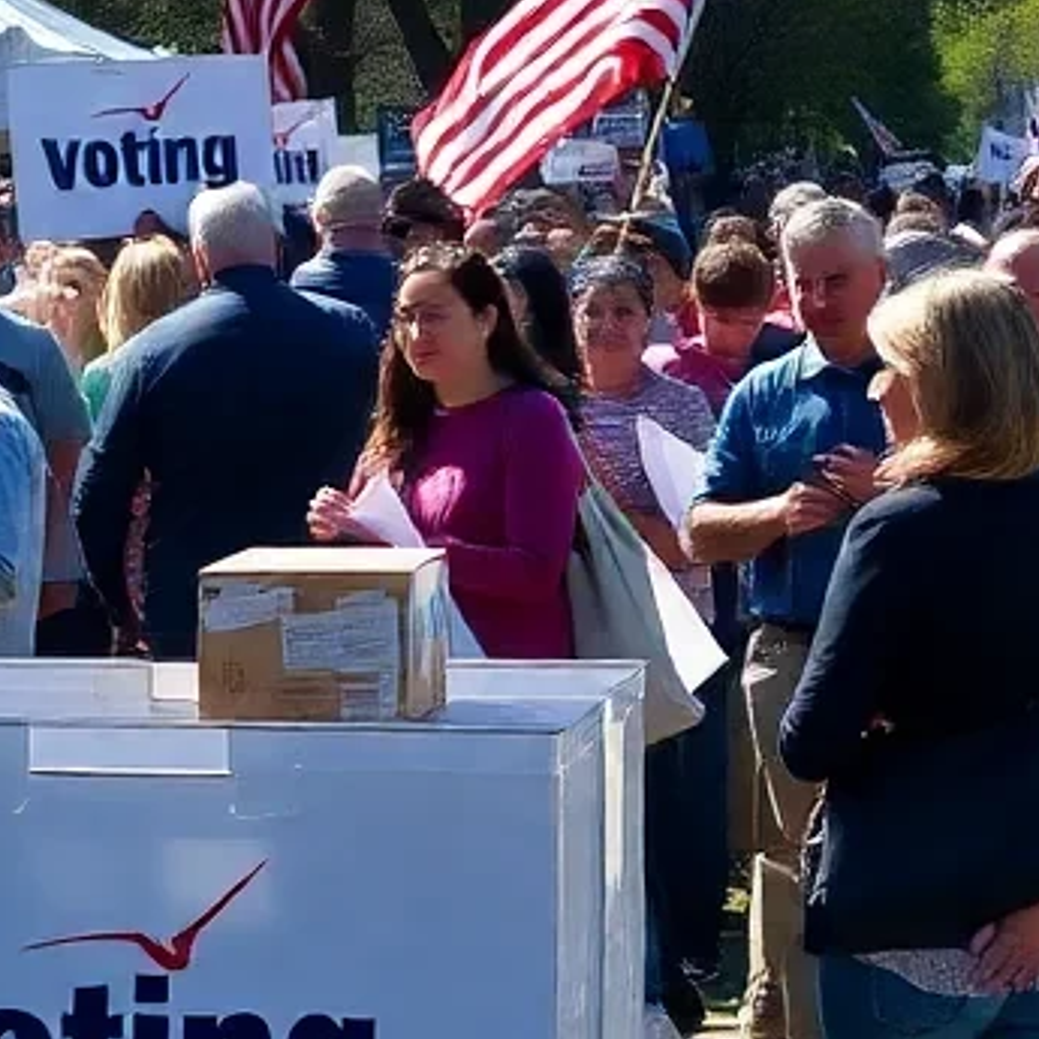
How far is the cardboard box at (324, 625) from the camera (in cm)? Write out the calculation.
Opposite edges: (198, 635), (448, 635)
Physical size ~ 31.5 cm
Size in the image = 448 - 198 = 250 px
Focal length ~ 4190 px
Depth = focal length * physical size / size in the image = 4190 * 31.5 / 250 = 527.9 cm
